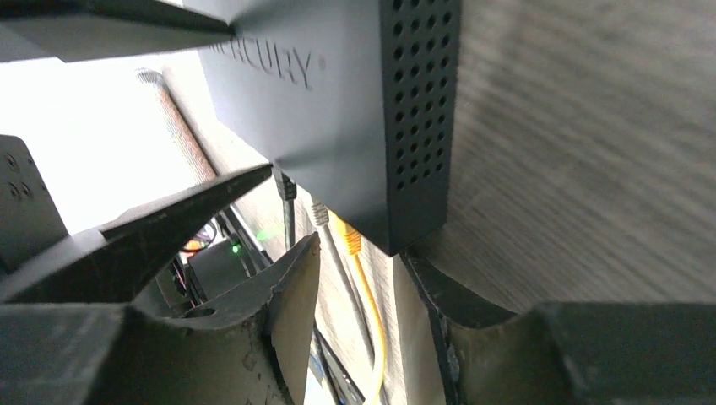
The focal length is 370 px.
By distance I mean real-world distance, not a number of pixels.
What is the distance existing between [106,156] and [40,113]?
10.5 centimetres

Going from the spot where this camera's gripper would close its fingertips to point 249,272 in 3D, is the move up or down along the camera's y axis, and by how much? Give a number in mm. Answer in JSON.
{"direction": "down", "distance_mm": 60}

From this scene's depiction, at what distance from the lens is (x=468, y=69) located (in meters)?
0.09

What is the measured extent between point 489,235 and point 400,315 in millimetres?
37

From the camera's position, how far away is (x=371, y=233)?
11.5 centimetres

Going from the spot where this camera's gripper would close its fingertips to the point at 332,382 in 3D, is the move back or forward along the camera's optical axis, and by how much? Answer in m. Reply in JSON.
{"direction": "forward", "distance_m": 0.175}

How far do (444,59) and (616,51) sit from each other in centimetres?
3.7

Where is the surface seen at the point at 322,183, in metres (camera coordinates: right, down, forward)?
(-0.013, -0.007, 0.128)

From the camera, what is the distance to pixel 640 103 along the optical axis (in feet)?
0.21

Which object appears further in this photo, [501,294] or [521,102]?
[501,294]

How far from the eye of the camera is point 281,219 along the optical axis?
28.4cm

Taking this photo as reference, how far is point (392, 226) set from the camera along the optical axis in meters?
0.11

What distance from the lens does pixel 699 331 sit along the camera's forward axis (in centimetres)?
3.2

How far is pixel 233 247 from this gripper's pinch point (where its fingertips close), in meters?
0.30

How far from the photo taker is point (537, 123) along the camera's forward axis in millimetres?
83

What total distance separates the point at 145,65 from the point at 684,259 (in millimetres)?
617

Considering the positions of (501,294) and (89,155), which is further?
(89,155)

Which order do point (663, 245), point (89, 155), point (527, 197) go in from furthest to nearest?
point (89, 155), point (527, 197), point (663, 245)

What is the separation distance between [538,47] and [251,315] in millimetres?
79

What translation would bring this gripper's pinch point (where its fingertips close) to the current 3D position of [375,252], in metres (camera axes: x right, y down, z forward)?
(0.010, 0.007, 0.026)

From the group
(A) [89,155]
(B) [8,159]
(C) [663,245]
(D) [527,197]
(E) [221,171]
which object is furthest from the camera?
(A) [89,155]

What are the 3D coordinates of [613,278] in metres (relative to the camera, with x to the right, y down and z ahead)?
(0.058, 0.017, 0.082)

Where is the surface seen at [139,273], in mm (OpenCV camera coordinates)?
(-63, 20, 103)

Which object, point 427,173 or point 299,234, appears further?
point 299,234

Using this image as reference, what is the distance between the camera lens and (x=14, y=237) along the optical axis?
102mm

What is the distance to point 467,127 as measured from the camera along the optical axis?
100 mm
